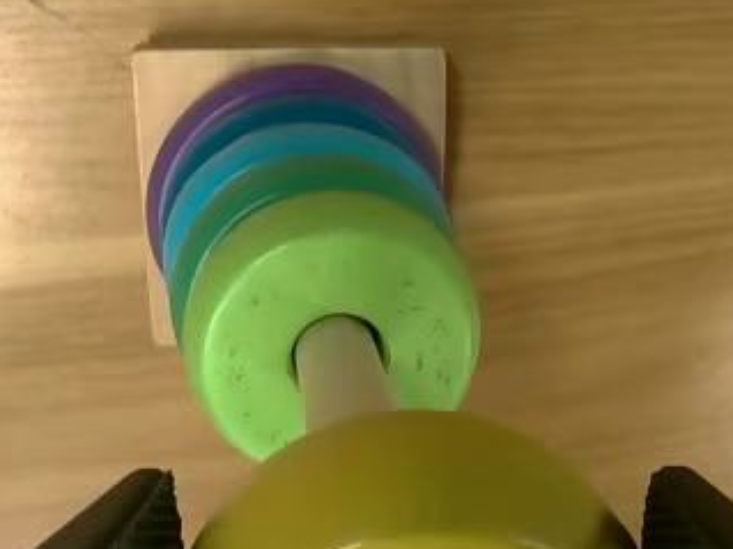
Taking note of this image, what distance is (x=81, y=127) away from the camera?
25.5 centimetres

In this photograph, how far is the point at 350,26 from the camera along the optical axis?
25.5 cm

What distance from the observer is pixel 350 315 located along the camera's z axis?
0.170 metres

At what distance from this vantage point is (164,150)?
22.7 cm

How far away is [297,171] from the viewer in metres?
0.184

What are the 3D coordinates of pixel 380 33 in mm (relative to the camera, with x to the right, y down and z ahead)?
(4, -70, 257)

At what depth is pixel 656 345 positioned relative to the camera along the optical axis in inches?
12.14

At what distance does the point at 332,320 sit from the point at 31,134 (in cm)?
13.2

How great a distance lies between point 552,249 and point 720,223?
5.9cm

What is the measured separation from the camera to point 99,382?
0.285 meters

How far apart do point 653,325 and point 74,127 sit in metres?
0.196

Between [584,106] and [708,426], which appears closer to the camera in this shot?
[584,106]

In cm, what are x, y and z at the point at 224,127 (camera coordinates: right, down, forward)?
(-3.3, -3.4, 20.9)

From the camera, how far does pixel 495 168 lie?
276mm

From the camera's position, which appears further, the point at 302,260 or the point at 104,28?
the point at 104,28

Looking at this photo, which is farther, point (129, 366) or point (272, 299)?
point (129, 366)

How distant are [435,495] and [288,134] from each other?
0.420 feet
